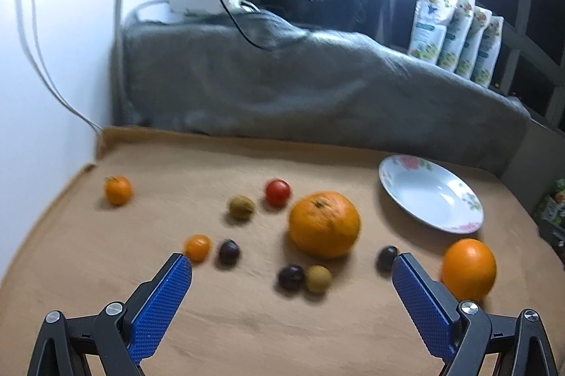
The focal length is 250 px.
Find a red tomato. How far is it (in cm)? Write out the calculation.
Position in the image: (277, 191)
Edge pixels: (270, 206), (283, 180)
Apparent size = sqrt((283 - 270)^2 + (206 - 180)^2) = 29 px
Actual size: about 3.4 cm
Depth = focal length * actual size / apparent size = 250 * 3.4 / 29 = 29.3 cm
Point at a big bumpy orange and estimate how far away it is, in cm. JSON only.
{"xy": [324, 224], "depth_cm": 22.3}
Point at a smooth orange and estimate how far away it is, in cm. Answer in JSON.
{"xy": [468, 269], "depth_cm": 19.0}
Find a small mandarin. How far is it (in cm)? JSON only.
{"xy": [117, 191], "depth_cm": 24.9}
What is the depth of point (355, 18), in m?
0.399
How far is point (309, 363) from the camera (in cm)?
15.8
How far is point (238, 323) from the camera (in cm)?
17.9
